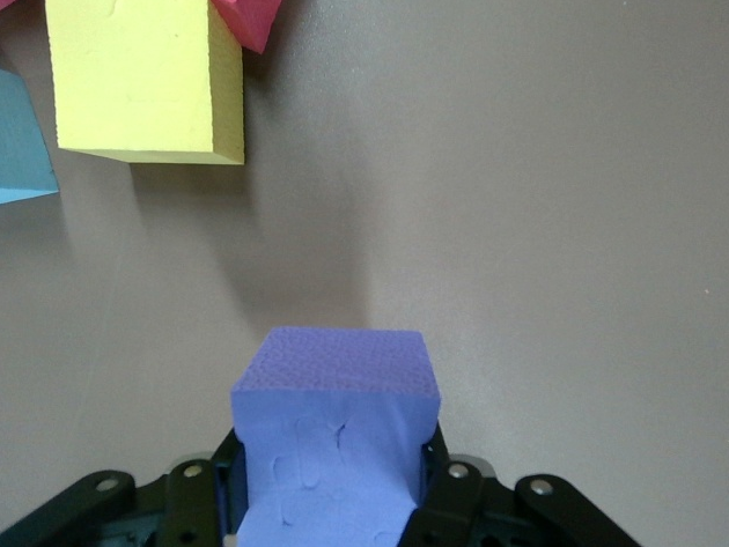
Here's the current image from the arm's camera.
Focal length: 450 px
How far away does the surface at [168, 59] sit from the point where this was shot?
Approx. 178 mm.

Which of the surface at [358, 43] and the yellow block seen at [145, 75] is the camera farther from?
The surface at [358, 43].

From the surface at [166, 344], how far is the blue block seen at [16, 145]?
Approx. 123 mm.

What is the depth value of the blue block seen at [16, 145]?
Approx. 217 mm.

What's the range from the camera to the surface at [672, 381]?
Approx. 272 mm.

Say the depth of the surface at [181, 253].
Approx. 249 mm.

